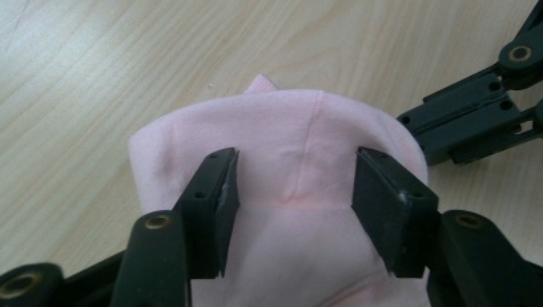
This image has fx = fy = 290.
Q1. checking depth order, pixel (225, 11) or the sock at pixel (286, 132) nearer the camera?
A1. The sock at pixel (286, 132).

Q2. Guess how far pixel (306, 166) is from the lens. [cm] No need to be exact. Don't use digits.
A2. Nine centimetres.

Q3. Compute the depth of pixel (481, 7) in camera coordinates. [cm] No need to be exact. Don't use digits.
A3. Sixteen centimetres.

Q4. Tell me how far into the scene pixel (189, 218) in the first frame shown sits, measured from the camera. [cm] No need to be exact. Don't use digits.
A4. Seven centimetres.

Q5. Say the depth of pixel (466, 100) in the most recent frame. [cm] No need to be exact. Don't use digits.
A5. Nine centimetres.

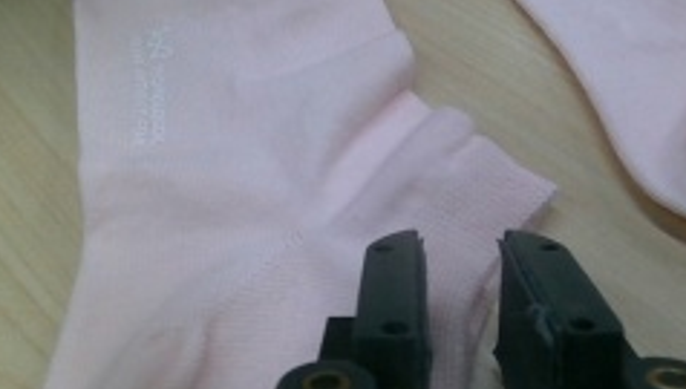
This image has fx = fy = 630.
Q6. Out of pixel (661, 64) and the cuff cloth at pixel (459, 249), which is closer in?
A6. The cuff cloth at pixel (459, 249).

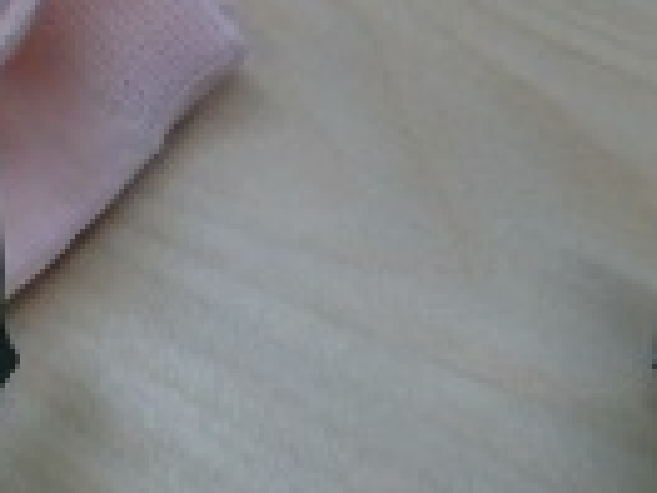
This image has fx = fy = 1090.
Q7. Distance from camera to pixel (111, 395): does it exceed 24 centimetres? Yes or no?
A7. No.

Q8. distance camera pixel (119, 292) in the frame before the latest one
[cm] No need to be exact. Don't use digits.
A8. Eleven centimetres.

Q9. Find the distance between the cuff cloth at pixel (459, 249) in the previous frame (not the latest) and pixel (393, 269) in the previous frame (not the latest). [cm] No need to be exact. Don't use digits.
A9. Three centimetres.

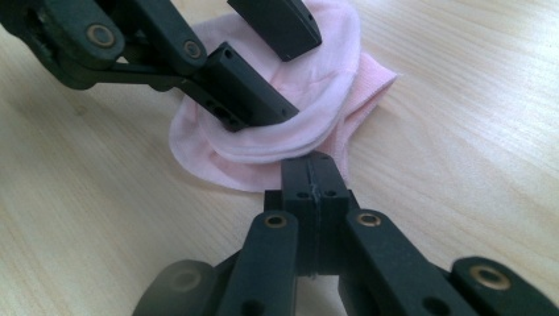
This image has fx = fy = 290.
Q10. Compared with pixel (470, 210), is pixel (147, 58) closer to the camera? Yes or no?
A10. Yes.

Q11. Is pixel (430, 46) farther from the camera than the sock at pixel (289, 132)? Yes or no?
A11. Yes.

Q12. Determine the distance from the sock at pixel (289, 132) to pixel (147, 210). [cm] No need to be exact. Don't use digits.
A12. Six centimetres.

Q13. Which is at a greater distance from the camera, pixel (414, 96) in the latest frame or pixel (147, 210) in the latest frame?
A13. Pixel (414, 96) in the latest frame.

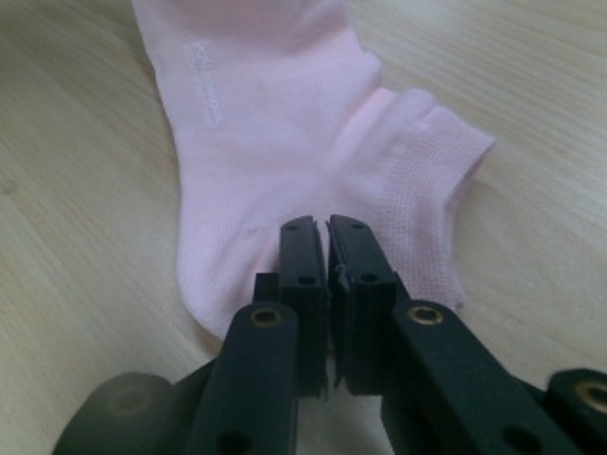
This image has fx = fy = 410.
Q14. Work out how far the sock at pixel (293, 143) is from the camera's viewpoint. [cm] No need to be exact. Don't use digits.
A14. Thirteen centimetres.

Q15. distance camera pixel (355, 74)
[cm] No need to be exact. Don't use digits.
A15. Fifteen centimetres.

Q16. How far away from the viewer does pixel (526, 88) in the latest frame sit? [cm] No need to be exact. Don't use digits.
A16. Sixteen centimetres.

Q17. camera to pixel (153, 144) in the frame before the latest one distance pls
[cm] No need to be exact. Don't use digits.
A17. Thirteen centimetres.

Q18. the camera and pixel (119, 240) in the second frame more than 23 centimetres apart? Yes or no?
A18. No.

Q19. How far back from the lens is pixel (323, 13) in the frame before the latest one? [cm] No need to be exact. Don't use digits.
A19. Thirteen centimetres.

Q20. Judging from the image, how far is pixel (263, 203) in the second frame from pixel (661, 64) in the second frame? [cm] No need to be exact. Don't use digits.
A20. Ten centimetres.

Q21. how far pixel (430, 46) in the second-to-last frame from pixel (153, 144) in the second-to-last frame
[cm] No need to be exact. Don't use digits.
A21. Sixteen centimetres.

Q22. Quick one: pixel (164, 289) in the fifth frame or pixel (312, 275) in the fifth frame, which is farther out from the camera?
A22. Pixel (164, 289) in the fifth frame.

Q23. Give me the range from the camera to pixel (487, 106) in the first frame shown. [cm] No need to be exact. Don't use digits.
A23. Nine centimetres.

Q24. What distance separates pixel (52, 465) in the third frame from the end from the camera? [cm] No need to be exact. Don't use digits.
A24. Eleven centimetres.

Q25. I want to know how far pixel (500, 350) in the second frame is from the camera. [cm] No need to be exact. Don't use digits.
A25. Nine centimetres.

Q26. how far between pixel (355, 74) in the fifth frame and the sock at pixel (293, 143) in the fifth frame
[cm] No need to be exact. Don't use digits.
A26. Four centimetres.

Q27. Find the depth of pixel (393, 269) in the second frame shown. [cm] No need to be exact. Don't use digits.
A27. Nine centimetres.

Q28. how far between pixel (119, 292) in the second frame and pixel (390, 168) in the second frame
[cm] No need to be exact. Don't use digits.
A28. Six centimetres.

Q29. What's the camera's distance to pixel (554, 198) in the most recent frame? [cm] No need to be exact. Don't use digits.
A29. Fourteen centimetres.

